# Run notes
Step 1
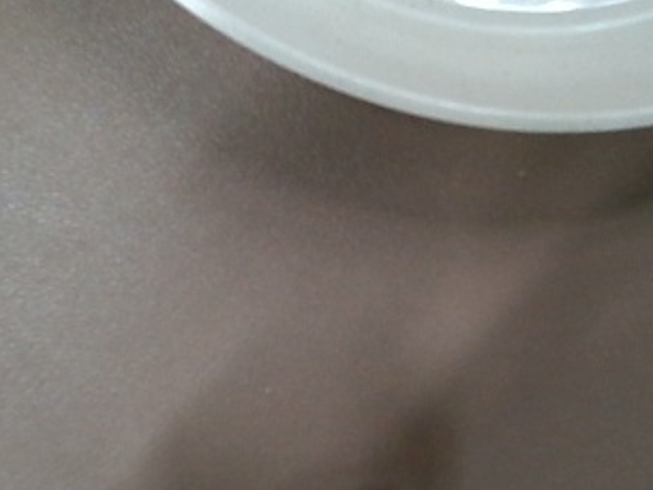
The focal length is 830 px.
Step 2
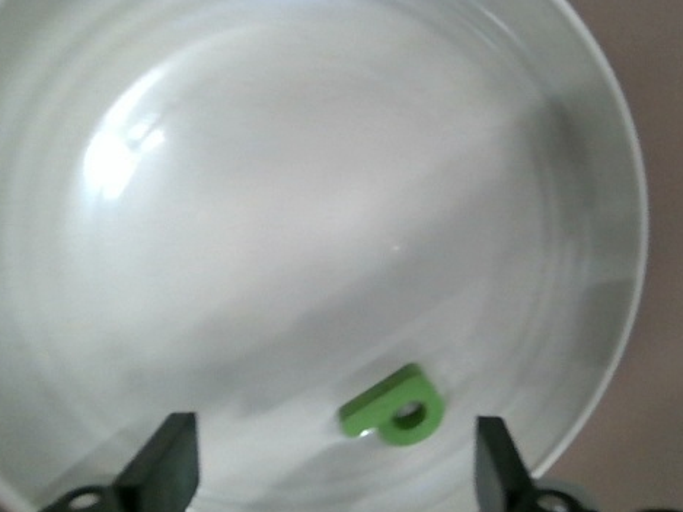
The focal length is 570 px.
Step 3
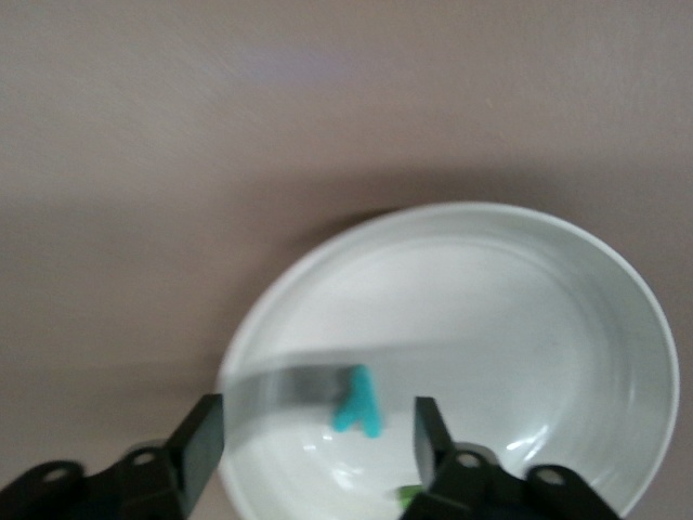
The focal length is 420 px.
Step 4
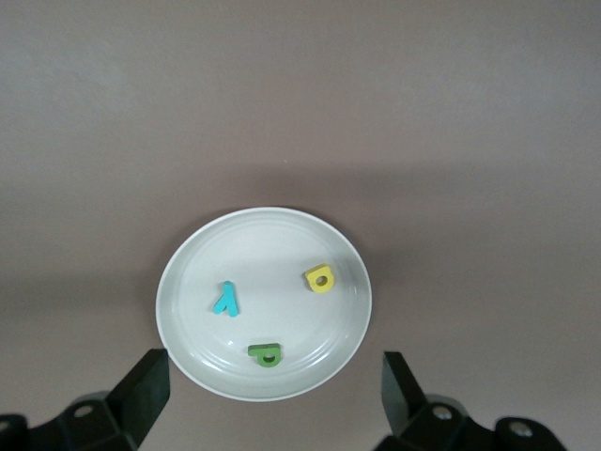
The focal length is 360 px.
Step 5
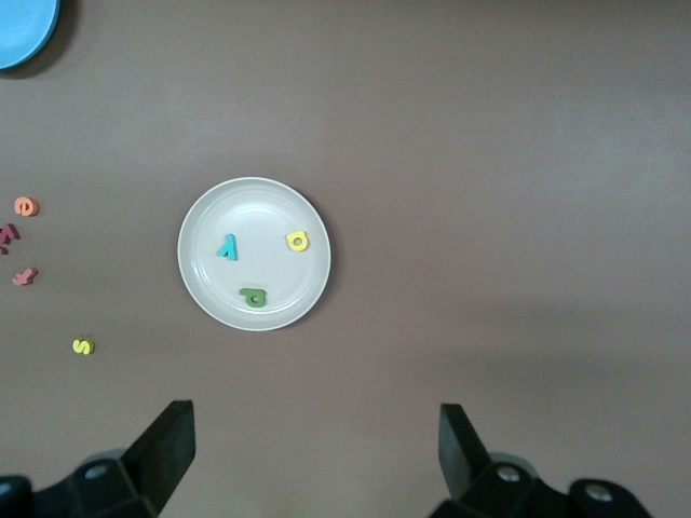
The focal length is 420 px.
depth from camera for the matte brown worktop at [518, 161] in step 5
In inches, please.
20.4 in
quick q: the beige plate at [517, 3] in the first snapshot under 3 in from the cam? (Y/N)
N
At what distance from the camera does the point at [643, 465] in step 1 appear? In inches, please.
6.3 in
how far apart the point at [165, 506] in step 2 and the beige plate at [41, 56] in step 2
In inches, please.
4.4 in
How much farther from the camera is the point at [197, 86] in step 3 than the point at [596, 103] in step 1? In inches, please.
1.2 in
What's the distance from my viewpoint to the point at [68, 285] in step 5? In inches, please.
22.8 in
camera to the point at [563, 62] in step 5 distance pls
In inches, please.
19.6 in
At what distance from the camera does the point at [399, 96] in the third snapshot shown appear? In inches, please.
6.6 in
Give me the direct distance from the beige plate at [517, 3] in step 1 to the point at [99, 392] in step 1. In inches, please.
4.2 in
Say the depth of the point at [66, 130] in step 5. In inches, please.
21.5 in
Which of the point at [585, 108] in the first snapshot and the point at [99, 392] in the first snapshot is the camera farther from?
the point at [99, 392] in the first snapshot
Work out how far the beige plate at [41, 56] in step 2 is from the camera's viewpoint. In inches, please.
5.5 in
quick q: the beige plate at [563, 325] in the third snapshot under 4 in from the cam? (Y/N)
N
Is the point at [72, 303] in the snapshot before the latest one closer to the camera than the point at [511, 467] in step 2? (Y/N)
N
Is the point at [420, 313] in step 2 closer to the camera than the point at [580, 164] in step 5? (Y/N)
Y
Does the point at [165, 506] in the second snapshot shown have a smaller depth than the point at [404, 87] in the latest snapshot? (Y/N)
Y
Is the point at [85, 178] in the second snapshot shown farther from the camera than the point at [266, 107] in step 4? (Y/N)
N
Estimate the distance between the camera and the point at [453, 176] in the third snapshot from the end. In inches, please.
6.9 in
